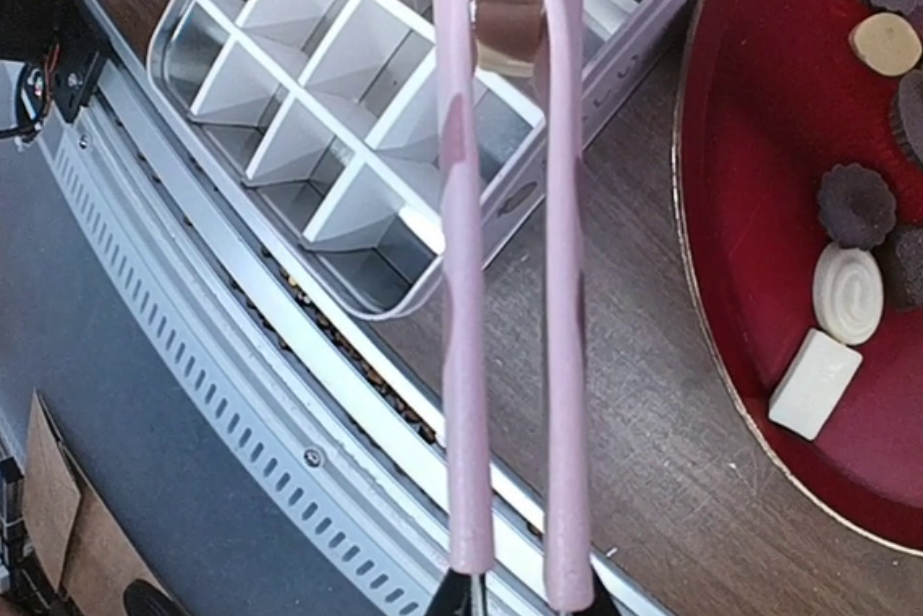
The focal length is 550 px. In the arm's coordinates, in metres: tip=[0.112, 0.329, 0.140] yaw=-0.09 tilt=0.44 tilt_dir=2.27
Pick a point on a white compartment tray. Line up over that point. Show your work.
White compartment tray: pixel (340, 115)
Spot straight below the gripper: (622, 388)
Gap right in the picture ≈ -0.092 m
Gap up in the picture ≈ 0.106 m
Picture right, in the arm's axes = (cos(yaw), sin(yaw)) = (cos(-0.09), sin(-0.09)) = (0.996, -0.090)
Picture up, in the arm's axes = (-sin(yaw), cos(yaw)) = (0.090, 0.996)
Move = gap right × picture right + gap up × picture up = -0.092 × (0.996, -0.090) + 0.106 × (0.090, 0.996) = (-0.082, 0.114) m
New position = tip + move = (0.112, 0.329) + (-0.082, 0.114) = (0.030, 0.443) m
Distance to move = √((-0.082)² + 0.114²) = 0.140 m
Lined up already (within 0.02 m)? 0.140 ≥ 0.02, so no
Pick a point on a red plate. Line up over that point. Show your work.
Red plate: pixel (917, 459)
Spot straight below the gripper: (622, 388)
Gap right in the picture ≈ 0.129 m
Gap up in the picture ≈ -0.029 m
Picture right, in the arm's axes = (cos(yaw), sin(yaw)) = (cos(-0.09), sin(-0.09)) = (0.996, -0.090)
Picture up, in the arm's axes = (-sin(yaw), cos(yaw)) = (0.090, 0.996)
Move = gap right × picture right + gap up × picture up = 0.129 × (0.996, -0.090) + (-0.029) × (0.090, 0.996) = (0.126, -0.040) m
New position = tip + move = (0.112, 0.329) + (0.126, -0.040) = (0.238, 0.289) m
Distance to move = √(0.126² + (-0.040)²) = 0.132 m
Lined up already (within 0.02 m)? 0.132 ≥ 0.02, so no
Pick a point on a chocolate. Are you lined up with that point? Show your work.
Chocolate: pixel (914, 256)
Spot straight below the gripper: (622, 388)
Gap right in the picture ≈ 0.108 m
Gap up in the picture ≈ 0.055 m
Picture right, in the arm's axes = (cos(yaw), sin(yaw)) = (cos(-0.09), sin(-0.09)) = (0.996, -0.090)
Picture up, in the arm's axes = (-sin(yaw), cos(yaw)) = (0.090, 0.996)
Move = gap right × picture right + gap up × picture up = 0.108 × (0.996, -0.090) + 0.055 × (0.090, 0.996) = (0.113, 0.045) m
New position = tip + move = (0.112, 0.329) + (0.113, 0.045) = (0.225, 0.374) m
Distance to move = √(0.113² + 0.045²) = 0.122 m
Lined up (within 0.02 m)? 0.122 ≥ 0.02, so no
